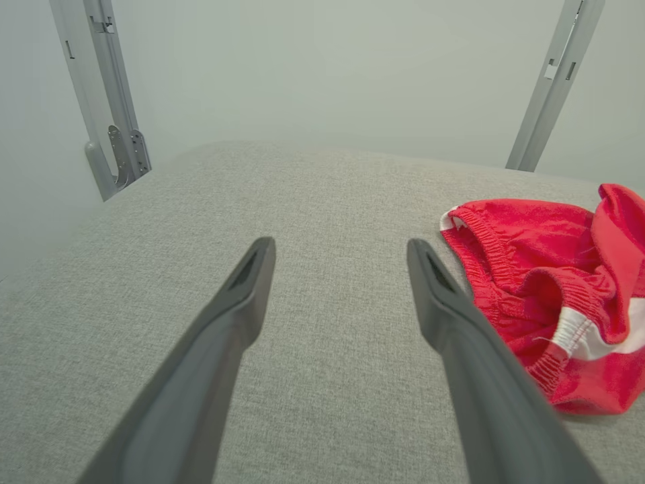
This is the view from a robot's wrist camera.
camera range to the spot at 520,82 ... 66.5 centimetres
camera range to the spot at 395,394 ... 19.9 centimetres
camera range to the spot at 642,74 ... 61.5 centimetres
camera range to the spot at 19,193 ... 67.9 centimetres
